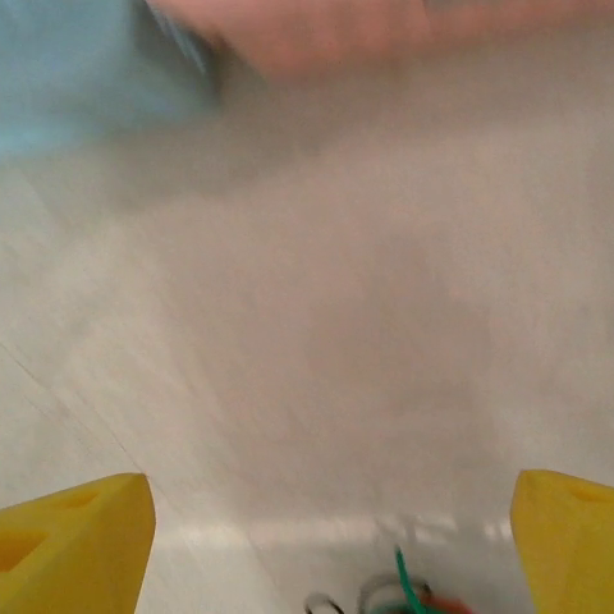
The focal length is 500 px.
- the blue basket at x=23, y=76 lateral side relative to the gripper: left
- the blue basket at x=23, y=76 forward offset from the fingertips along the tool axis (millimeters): 65
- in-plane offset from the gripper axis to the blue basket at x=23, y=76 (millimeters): left: 74 and up: 70
